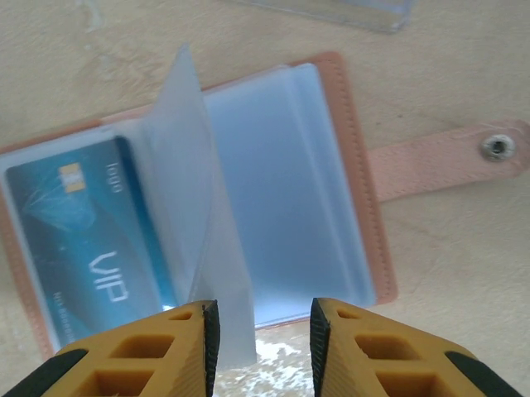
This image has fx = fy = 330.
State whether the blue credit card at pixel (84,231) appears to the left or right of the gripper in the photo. left
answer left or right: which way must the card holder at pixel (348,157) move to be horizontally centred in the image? left
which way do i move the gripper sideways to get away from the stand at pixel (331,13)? left
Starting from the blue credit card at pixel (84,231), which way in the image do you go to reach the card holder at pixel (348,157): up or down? up
